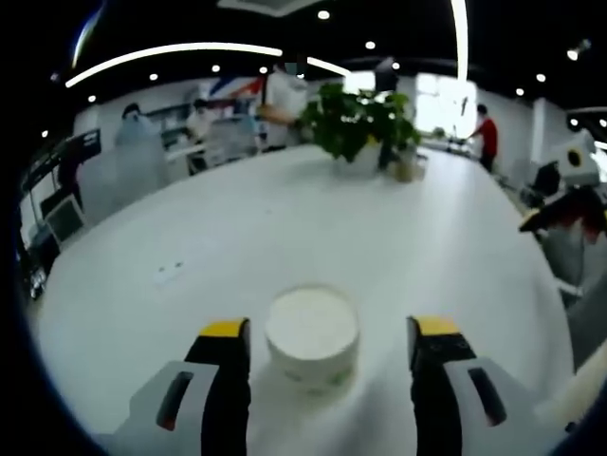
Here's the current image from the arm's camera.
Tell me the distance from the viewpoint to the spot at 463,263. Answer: 25.5 cm
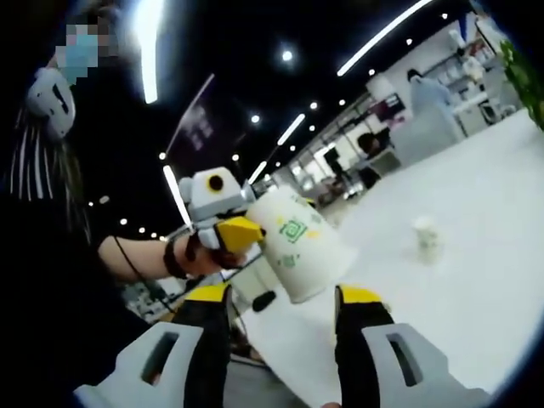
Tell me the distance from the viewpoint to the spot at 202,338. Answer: 5.2 cm
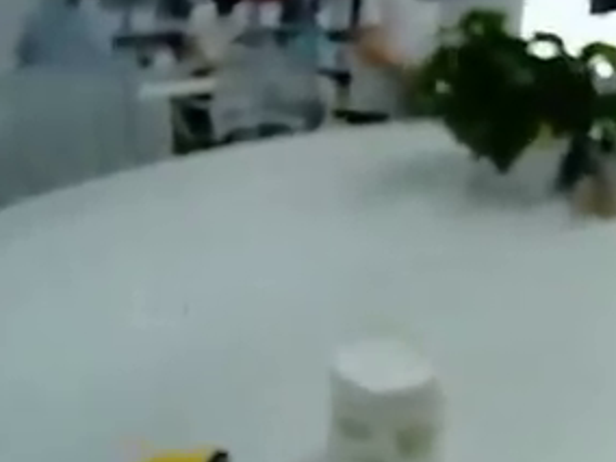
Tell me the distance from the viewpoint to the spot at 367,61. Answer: 142.3 cm
